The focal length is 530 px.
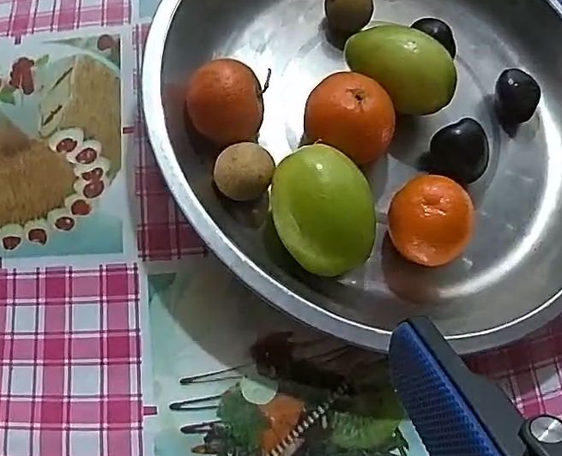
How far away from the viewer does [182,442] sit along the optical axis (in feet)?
0.593

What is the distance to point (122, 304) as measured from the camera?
20.3 cm

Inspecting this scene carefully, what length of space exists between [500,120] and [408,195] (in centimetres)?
9.1

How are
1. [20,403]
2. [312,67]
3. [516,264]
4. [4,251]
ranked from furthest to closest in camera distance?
[312,67] > [516,264] > [4,251] > [20,403]

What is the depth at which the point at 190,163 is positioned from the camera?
0.664ft

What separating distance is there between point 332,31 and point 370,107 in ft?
0.242

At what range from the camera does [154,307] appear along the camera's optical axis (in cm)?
20.5

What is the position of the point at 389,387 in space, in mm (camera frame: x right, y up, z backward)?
(44, -63, -199)

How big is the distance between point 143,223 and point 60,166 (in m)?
0.047

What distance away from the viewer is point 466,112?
0.253 m

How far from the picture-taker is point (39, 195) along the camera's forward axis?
21.2cm

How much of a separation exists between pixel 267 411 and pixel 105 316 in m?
0.074

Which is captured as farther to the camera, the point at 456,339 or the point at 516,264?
the point at 516,264

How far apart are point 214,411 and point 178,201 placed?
0.080m

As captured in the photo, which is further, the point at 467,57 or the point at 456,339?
the point at 467,57

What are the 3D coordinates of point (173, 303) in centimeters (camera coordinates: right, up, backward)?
(-4.2, -3.1, -20.6)

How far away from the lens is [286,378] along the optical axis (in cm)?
19.8

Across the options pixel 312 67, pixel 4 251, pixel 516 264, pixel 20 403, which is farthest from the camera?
pixel 312 67

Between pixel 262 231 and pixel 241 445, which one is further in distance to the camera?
pixel 262 231

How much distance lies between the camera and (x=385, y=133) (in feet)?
0.698

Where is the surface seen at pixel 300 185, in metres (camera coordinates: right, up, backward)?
(0.007, 0.015, -0.193)

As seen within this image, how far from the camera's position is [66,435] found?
0.176 m
